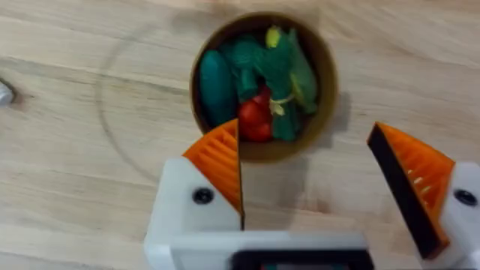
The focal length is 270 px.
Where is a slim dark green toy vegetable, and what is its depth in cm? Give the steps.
Location: (216, 88)
Opposite edges: (199, 91), (234, 84)
Size in the image = sqrt((234 - 199)^2 + (91 - 84)^2) = 36 px
True size: about 3.7 cm
Distance from the camera = focal length * true size / size in the image = 270 * 3.7 / 36 = 27.8 cm
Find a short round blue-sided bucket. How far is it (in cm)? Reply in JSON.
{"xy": [262, 82], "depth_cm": 29.6}
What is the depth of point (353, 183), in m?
0.373
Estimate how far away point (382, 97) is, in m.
0.365
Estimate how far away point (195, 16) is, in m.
0.351
